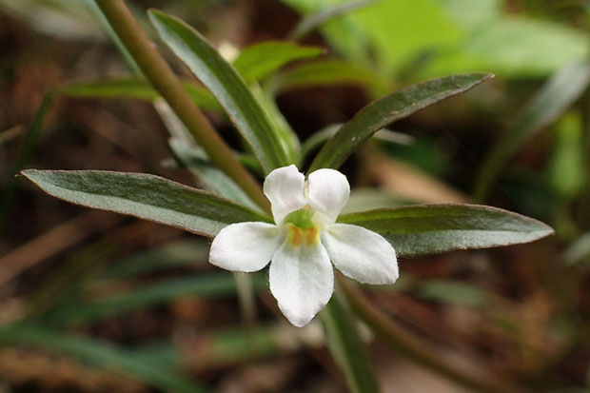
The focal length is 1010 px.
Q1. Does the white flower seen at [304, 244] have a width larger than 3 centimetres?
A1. nope

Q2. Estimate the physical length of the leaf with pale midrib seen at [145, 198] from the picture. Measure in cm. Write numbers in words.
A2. two centimetres

